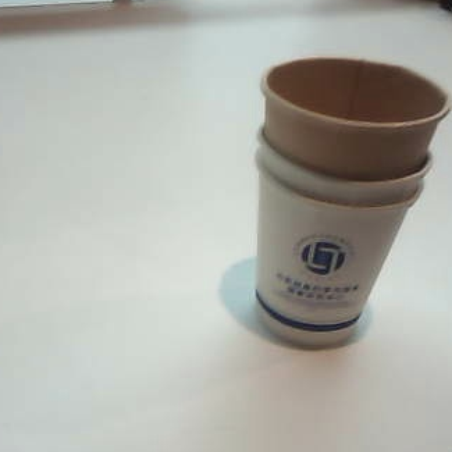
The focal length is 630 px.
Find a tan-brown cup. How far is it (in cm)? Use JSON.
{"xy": [373, 138], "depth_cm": 23.2}
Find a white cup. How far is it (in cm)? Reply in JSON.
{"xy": [327, 228], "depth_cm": 26.0}
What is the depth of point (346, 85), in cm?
28.9
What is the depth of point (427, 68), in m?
0.67
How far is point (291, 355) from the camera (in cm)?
30.4
